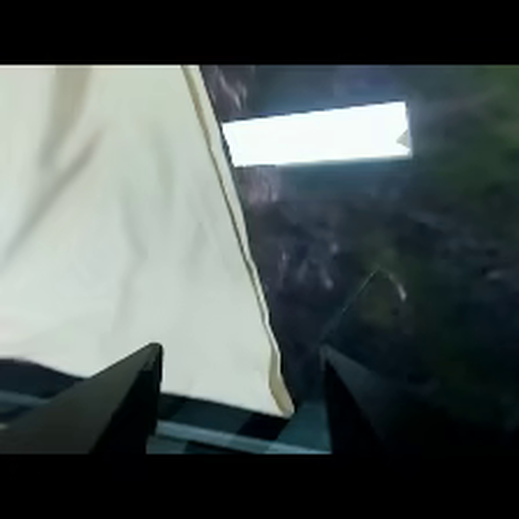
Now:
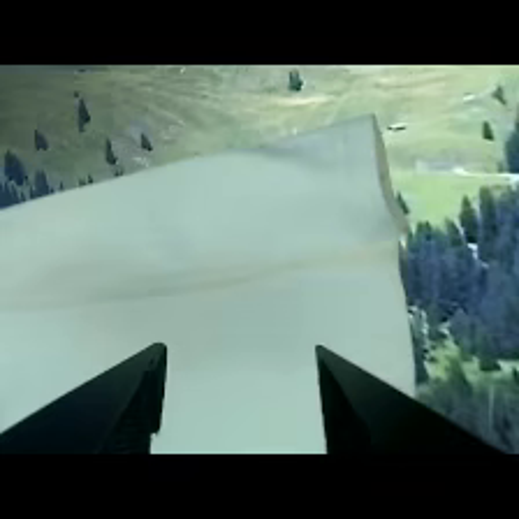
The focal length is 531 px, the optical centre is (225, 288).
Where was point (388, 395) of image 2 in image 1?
on the gripper
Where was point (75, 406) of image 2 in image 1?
on the gripper
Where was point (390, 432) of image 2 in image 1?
on the gripper
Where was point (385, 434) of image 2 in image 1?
on the gripper
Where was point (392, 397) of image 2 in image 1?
on the gripper
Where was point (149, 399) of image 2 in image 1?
on the gripper
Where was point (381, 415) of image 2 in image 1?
on the gripper
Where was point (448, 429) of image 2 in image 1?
on the gripper
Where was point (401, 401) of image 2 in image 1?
on the gripper
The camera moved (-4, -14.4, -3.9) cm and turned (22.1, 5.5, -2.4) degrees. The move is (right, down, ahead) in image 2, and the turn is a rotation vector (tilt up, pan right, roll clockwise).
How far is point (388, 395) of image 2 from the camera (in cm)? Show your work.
Same point in image 1: it moves with the camera, so can't triangulate
Estimated depth ≈ 12.5 cm
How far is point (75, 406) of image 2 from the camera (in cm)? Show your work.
Same point in image 1: it moves with the camera, so can't triangulate
Estimated depth ≈ 11.7 cm
